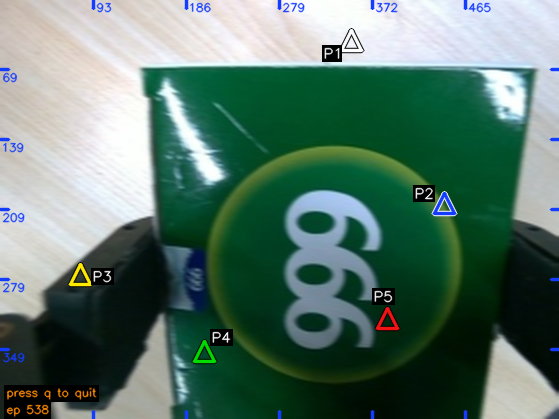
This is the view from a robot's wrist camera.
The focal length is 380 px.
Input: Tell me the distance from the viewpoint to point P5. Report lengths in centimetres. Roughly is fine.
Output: 7 cm
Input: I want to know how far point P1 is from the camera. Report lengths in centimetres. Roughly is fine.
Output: 14 cm
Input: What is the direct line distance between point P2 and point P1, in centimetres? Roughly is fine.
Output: 10 cm
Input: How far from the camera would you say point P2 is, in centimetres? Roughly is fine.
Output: 7 cm
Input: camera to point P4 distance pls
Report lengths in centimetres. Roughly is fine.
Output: 8 cm
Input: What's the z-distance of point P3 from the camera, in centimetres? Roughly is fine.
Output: 7 cm
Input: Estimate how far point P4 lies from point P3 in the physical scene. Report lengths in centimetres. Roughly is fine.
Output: 3 cm
